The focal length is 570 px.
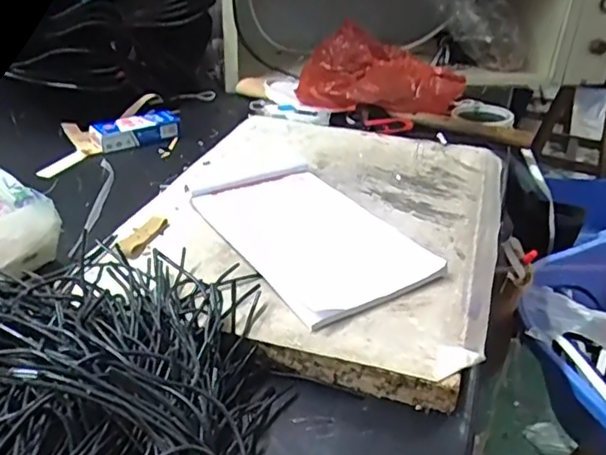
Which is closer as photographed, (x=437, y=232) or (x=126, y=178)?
(x=437, y=232)

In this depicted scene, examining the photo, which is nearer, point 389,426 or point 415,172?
point 389,426

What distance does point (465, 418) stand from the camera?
363mm

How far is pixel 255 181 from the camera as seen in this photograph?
556mm

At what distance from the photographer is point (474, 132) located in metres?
0.775

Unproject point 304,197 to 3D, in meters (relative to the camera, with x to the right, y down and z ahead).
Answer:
(0.001, -0.030, 0.576)

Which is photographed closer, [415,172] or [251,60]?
[415,172]

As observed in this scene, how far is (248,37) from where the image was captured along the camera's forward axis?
3.591 ft

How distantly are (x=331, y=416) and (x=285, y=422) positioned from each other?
2.9cm

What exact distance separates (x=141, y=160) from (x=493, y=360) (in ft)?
1.552

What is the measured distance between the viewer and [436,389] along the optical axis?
0.359m

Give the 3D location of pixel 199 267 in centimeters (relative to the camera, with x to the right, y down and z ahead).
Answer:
(-8.2, 3.1, 45.5)

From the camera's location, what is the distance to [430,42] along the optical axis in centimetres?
115.0

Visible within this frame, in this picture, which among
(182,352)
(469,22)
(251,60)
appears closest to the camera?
(182,352)

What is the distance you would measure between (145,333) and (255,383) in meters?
0.081

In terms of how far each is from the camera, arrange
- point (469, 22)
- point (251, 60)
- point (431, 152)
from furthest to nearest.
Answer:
point (469, 22) → point (251, 60) → point (431, 152)

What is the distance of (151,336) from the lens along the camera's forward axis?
1.159 ft

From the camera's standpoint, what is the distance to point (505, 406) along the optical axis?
1.224 meters

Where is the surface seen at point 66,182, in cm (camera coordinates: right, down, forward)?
(-25.9, -4.9, 62.8)

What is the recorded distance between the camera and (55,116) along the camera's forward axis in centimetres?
73.5

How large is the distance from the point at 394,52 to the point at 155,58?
38.5cm

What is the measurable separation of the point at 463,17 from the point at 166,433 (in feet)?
3.140

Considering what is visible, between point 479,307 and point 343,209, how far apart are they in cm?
16.7
